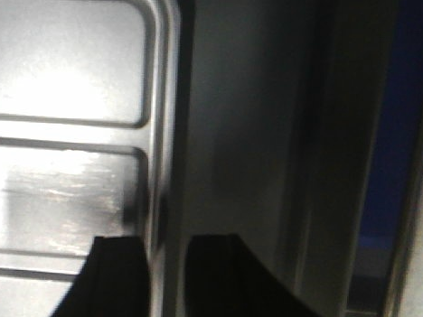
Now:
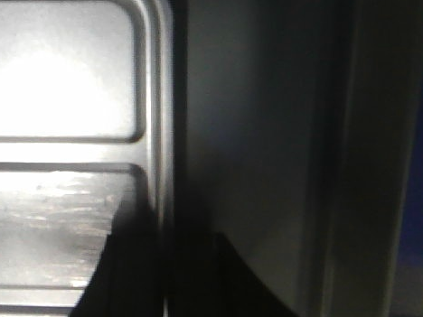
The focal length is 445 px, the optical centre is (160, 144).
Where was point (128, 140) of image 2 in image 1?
[134, 125]
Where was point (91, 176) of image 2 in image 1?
[99, 156]
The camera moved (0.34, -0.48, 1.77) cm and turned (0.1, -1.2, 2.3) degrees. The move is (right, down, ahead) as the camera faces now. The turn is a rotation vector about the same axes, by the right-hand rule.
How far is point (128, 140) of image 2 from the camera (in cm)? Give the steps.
In image 1: (134, 125)
Lens distortion: small
Without the rotation = (134, 125) rotated by (-0.1, 1.2, -2.3) degrees = (143, 127)
Disparity in x = 143 − 128 = 15 px
Pixels from centre = 143 − 160 = -17 px
Depth = (focal length × move right − pixels from centre × move ahead) / disparity = (445 × 0.34 − (-17) × 1.77) / 15 = (151.3 − (-30.09)) / 15 = 181.39 / 15 = 12.1 cm
